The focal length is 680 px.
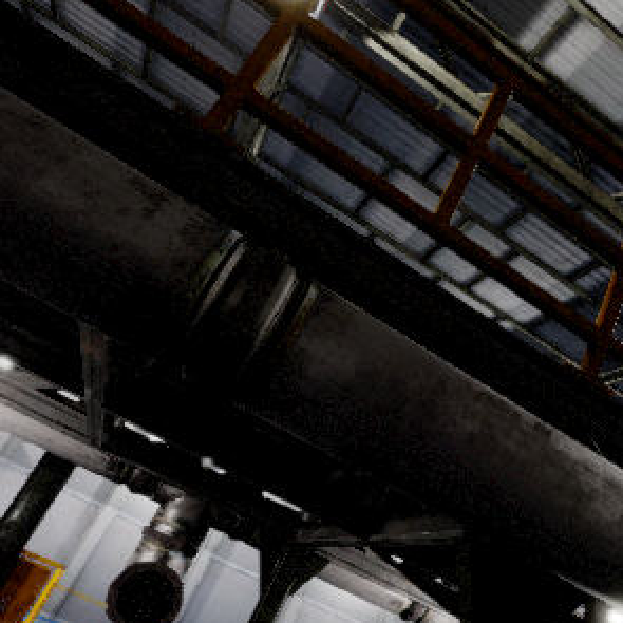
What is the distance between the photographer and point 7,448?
2615 centimetres

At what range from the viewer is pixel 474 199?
33.2ft

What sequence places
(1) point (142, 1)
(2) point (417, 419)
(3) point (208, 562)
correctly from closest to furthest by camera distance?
(2) point (417, 419)
(1) point (142, 1)
(3) point (208, 562)

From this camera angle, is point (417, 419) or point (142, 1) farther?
point (142, 1)

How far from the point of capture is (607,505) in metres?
2.23

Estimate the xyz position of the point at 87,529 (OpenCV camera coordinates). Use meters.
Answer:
(-7.82, 8.06, 25.77)

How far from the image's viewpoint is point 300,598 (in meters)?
26.7

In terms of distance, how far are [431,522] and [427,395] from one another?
1.91m

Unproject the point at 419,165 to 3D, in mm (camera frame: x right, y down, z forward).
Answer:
(1677, -2105, 10154)

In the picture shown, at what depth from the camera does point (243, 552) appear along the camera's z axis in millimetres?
26952

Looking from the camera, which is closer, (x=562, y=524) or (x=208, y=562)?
(x=562, y=524)

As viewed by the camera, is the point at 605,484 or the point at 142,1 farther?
the point at 142,1

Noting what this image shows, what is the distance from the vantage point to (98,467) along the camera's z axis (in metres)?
6.38

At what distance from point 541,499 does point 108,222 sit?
1.62 m

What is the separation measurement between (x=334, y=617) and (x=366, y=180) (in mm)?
27369

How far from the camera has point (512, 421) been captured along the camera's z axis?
88.9 inches

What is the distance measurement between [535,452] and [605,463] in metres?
0.37

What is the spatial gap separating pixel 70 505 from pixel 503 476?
26.4 meters

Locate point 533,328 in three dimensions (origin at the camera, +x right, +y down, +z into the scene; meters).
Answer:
(4.17, 0.34, 12.06)

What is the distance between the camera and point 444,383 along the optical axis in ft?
7.31

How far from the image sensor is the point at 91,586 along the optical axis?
25.3m

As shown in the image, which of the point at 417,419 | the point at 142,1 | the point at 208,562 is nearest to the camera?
the point at 417,419

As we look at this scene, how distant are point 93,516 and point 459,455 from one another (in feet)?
86.4
